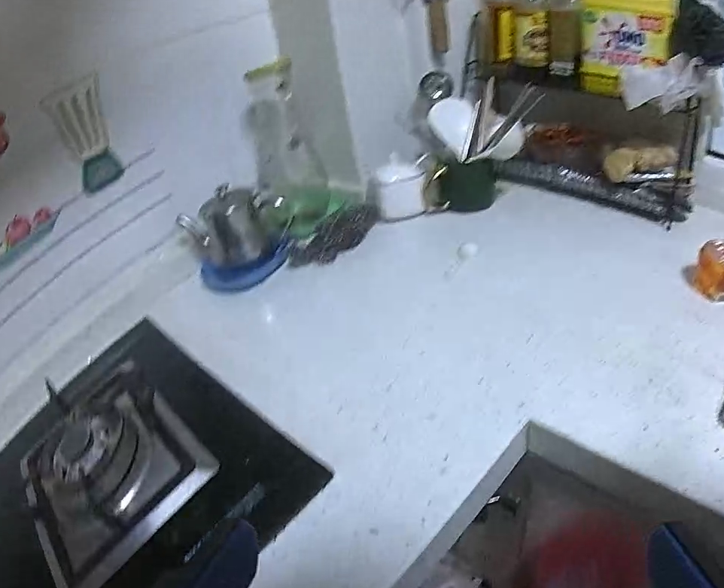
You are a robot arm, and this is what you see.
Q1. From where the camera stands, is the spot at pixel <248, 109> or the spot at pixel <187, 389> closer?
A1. spot at pixel <187, 389>

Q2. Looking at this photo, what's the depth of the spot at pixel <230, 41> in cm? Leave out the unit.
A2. 60.6

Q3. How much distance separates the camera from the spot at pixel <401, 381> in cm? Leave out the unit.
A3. 40.8

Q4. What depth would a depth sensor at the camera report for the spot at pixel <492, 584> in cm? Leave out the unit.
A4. 67.3

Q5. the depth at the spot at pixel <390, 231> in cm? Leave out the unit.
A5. 65.2

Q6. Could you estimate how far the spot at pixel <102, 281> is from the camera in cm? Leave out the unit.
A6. 58.3

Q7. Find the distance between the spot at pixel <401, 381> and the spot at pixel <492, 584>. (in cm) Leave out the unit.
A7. 54.1

